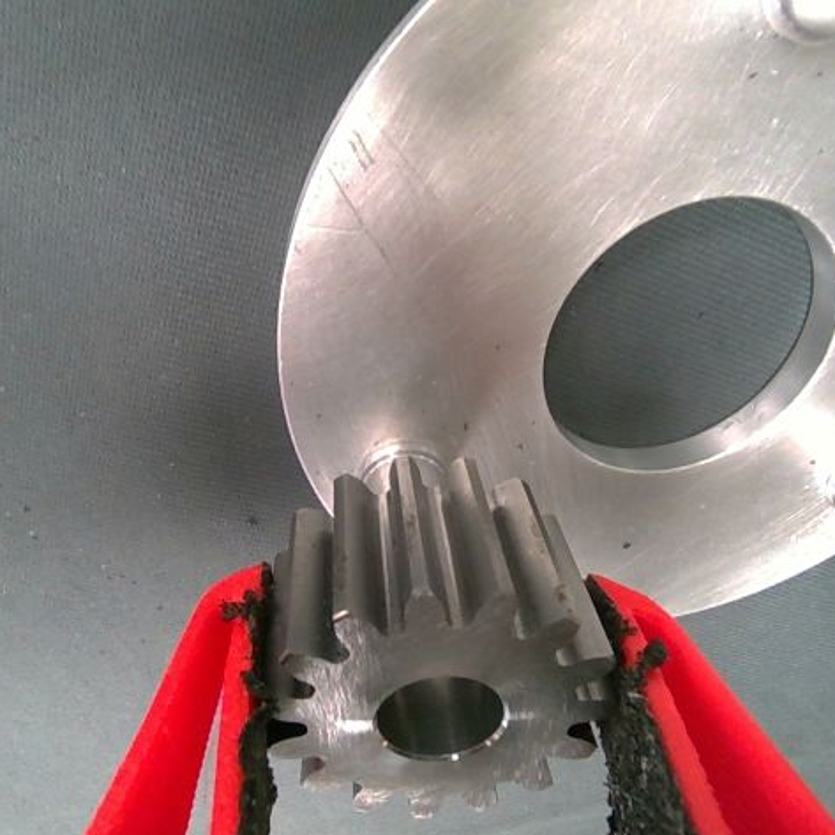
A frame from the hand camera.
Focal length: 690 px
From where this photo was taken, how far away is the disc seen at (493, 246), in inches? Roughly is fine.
Roughly 4 inches.

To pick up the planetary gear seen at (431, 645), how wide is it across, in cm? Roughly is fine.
Probably around 4 centimetres.

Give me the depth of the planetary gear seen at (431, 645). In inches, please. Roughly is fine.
Estimated at 3 inches.

